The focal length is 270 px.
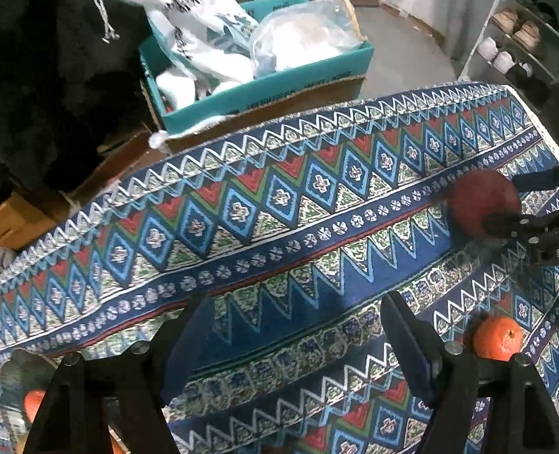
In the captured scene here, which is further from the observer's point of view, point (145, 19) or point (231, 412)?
point (145, 19)

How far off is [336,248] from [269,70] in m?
0.293

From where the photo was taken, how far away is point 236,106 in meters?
0.323

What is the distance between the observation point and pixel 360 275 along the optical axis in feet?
0.653

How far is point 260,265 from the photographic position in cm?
19.7

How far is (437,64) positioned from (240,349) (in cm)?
137.7

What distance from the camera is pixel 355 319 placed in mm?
185

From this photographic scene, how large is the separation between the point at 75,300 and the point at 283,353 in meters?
0.196

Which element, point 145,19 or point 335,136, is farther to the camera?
point 145,19

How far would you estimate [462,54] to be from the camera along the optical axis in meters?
0.895

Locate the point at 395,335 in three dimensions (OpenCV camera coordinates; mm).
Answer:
(46, 44, 93)

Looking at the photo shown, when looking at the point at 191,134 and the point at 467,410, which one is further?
the point at 191,134

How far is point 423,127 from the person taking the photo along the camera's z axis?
244 mm

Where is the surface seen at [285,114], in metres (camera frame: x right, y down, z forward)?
(0.007, -0.169, 0.372)

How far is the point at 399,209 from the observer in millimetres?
221

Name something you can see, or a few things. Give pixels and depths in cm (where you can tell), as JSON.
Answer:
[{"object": "clear dish", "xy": [18, 381]}, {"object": "mandarin", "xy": [498, 344], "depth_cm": 13.5}, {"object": "shoe rack", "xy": [526, 32]}, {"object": "teal box", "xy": [272, 88], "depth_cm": 32.5}]

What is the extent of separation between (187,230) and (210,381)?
114 mm

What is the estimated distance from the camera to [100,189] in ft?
1.849
